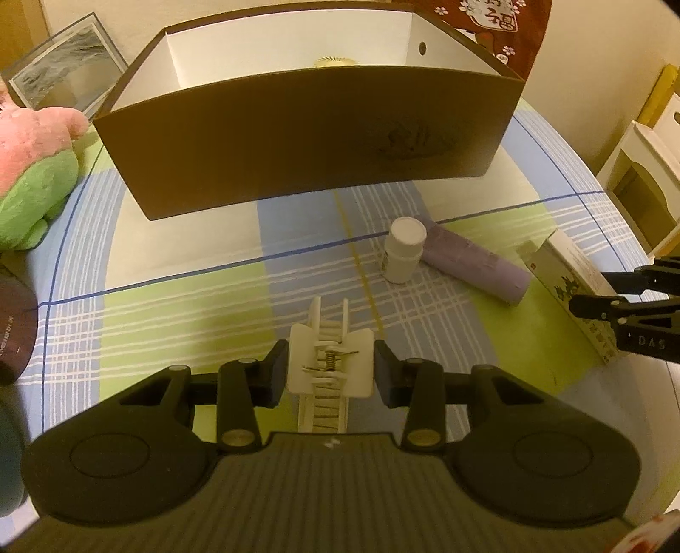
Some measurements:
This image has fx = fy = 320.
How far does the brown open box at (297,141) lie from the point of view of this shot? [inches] It's 8.8 in away.
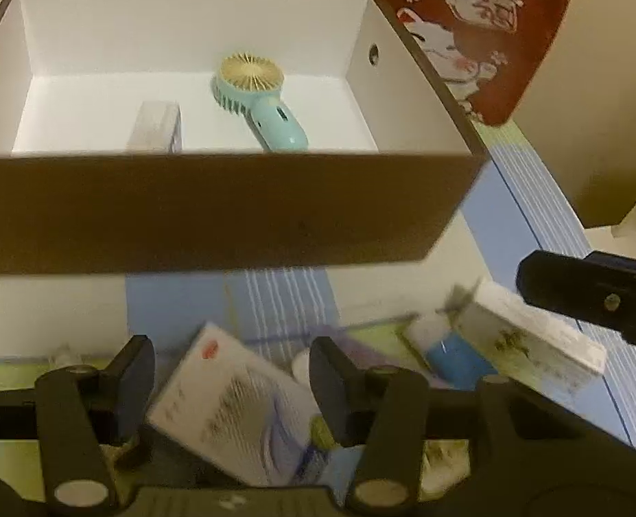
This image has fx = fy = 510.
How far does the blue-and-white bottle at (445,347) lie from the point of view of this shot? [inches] It's 13.7 in away.
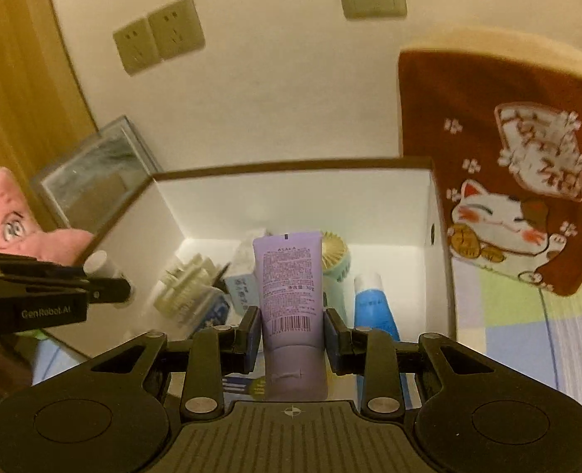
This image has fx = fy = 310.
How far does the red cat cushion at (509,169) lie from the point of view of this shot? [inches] It's 8.7 in away.
